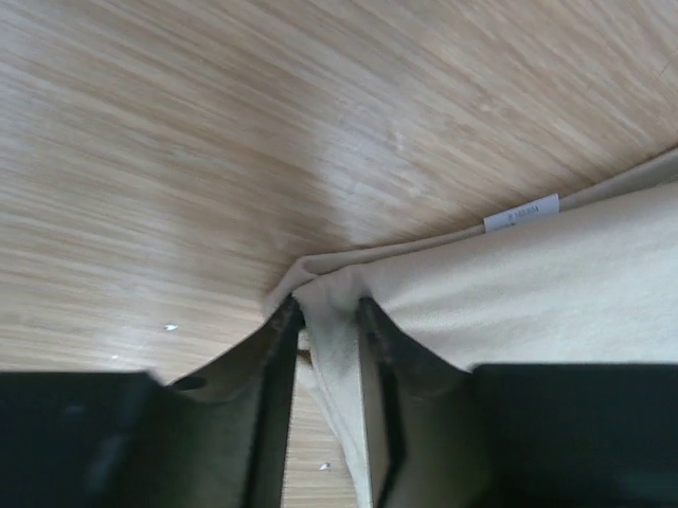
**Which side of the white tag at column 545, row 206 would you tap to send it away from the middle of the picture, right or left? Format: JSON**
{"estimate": "left"}

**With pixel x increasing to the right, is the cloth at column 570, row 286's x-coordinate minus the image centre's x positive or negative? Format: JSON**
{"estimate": "positive"}

